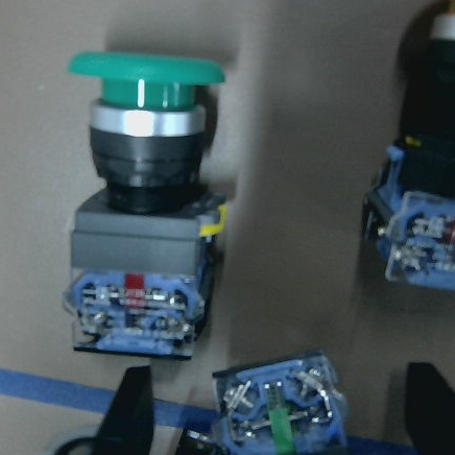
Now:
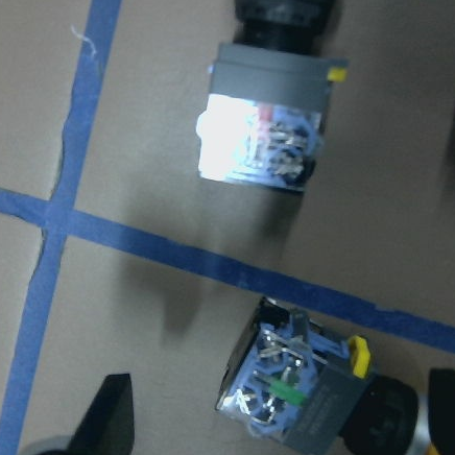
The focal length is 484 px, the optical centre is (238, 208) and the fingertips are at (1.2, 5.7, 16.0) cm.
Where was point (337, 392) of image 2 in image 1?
out of view
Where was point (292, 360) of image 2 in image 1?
out of view
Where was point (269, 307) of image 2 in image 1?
[189, 445]
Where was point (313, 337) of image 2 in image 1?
out of view
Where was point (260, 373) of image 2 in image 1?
out of view
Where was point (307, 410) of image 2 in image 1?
out of view
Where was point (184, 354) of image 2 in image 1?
out of view
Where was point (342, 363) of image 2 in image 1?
out of view
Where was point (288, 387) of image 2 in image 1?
out of view
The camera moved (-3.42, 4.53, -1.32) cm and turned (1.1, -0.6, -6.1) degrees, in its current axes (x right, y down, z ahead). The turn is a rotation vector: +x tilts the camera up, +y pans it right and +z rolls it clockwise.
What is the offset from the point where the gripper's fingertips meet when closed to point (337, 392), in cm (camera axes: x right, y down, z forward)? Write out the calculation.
Match in image 1: out of view, so can't triangulate
Depth ≈ 15.2 cm
Right of the camera = (x − centre x) × depth ÷ focal length = (337 − 238) × 15.2 ÷ 484 = 3.1 cm
Down from the camera = (y − centre y) × depth ÷ focal length = (392 − 208) × 15.2 ÷ 484 = 5.8 cm
From the fingertips = (right, down, depth) − fingertips = (3.1, 5.8, 15.2) − (1.2, 5.7, 16.0) = (1.9, 0.1, -0.8) cm
Would the fingertips close on that exact spot? yes
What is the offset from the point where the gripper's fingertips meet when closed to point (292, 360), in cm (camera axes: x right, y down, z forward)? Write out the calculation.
Match in image 1: out of view, so can't triangulate
Depth ≈ 15.2 cm
Right of the camera = (x − centre x) × depth ÷ focal length = (292 − 238) × 15.2 ÷ 484 = 1.7 cm
Down from the camera = (y − centre y) × depth ÷ focal length = (360 − 208) × 15.2 ÷ 484 = 4.8 cm
From the fingertips = (right, down, depth) − fingertips = (1.7, 4.8, 15.2) − (1.2, 5.7, 16.0) = (0.5, -0.9, -0.8) cm
Would the fingertips close on that exact spot? maybe
